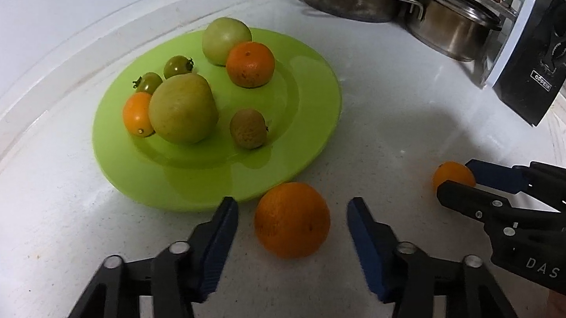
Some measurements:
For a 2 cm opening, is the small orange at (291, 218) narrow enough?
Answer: no
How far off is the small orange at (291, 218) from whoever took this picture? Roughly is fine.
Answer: 11 cm
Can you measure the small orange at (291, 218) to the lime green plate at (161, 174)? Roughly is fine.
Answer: 9 cm
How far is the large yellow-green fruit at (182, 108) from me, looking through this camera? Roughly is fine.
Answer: 14 cm
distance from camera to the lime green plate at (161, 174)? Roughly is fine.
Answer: 14 cm
